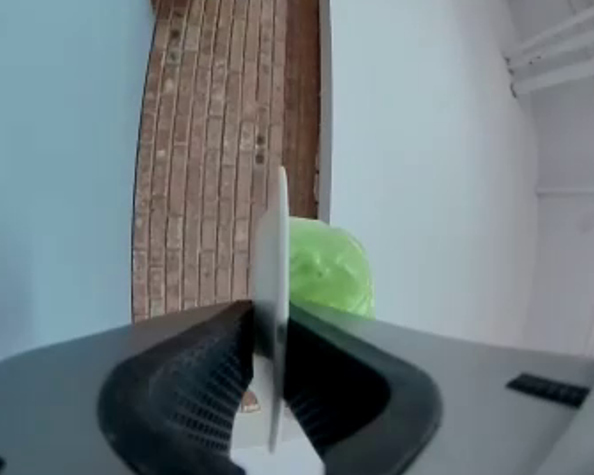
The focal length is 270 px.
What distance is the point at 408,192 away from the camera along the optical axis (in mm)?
1024

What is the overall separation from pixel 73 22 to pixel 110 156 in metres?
0.340

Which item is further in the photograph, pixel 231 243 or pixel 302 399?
pixel 231 243

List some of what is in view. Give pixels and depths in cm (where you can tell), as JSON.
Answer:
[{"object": "cabbage", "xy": [330, 268], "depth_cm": 12.7}, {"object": "plate", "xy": [272, 257]}]

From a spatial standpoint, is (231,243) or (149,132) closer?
(149,132)

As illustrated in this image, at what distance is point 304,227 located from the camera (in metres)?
0.128

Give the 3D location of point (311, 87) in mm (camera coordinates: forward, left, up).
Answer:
(933, -68, 578)

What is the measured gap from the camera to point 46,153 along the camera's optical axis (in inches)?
10.05

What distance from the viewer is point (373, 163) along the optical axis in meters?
0.941

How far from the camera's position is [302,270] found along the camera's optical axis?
0.124 metres

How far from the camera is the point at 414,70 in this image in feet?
3.146

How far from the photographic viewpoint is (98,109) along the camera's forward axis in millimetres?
396

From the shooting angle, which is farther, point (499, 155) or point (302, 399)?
point (499, 155)

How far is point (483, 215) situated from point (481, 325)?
0.628 meters

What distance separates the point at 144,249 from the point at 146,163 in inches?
11.28

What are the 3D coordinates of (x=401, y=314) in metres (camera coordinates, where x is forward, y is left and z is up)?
(1.118, -0.434, -0.329)

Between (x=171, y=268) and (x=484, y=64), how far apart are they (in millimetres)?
1845

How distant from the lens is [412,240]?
3.506 feet
